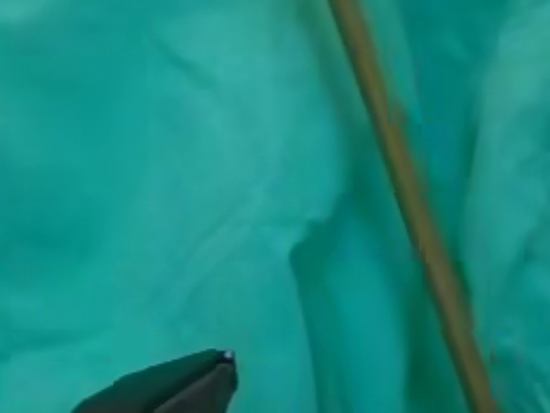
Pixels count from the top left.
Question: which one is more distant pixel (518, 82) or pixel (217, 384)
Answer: Pixel (518, 82).

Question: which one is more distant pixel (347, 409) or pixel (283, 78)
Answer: Pixel (283, 78).

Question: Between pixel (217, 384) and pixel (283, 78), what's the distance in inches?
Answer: 4.3 inches.

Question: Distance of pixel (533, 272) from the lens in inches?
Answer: 6.4 inches.

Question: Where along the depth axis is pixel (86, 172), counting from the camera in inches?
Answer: 7.3 inches.

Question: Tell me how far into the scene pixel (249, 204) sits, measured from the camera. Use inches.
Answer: 6.9 inches.

